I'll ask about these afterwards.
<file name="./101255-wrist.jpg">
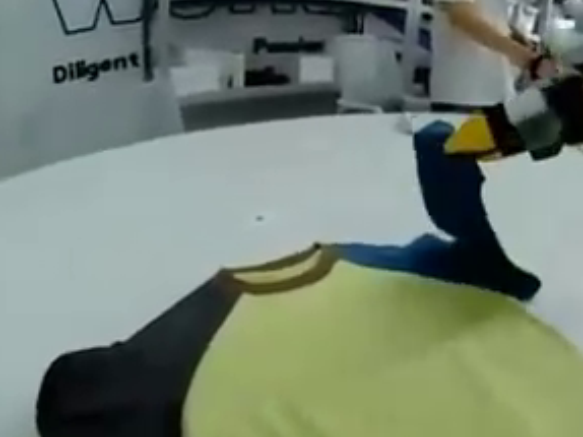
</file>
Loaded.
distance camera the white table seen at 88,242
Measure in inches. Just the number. 22
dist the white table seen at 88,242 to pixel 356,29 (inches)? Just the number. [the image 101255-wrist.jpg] 117
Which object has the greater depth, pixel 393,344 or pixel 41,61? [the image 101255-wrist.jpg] pixel 41,61
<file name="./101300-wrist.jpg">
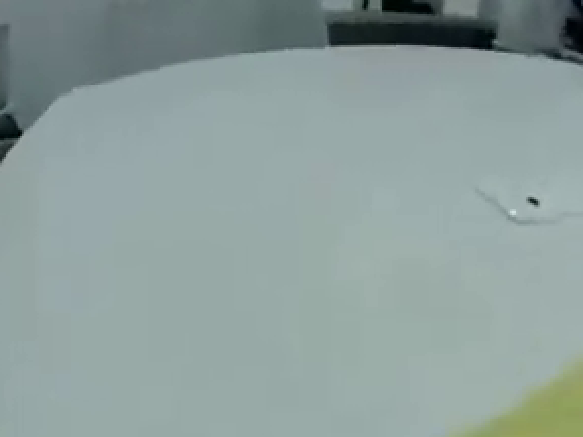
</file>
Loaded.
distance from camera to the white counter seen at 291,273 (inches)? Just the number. 9
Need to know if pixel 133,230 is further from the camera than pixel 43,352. yep
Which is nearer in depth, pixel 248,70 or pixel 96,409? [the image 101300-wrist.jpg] pixel 96,409
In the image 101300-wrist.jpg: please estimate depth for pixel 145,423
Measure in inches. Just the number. 6
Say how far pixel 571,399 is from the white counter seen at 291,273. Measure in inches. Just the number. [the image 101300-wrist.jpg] 6
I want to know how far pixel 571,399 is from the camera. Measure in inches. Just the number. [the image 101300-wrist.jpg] 6
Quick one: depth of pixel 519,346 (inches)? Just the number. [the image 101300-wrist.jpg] 7
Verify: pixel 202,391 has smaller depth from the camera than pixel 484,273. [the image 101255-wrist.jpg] yep
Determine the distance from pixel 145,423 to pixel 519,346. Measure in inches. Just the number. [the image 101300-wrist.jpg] 7
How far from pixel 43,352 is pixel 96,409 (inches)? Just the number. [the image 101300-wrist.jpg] 2
